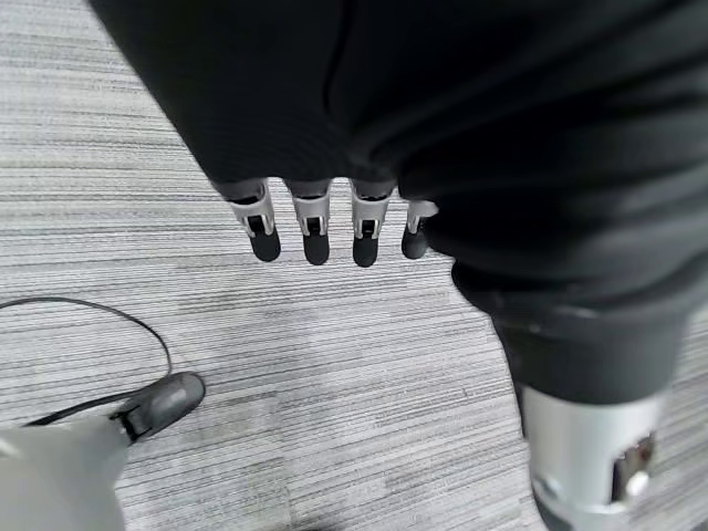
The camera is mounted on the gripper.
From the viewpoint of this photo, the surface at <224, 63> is 6.1 cm away.
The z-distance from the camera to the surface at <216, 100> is 7.0 cm.
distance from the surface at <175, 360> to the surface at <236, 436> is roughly 16.4 cm
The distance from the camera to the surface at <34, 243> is 53.8 cm.
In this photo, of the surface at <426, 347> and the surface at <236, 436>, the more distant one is the surface at <426, 347>.
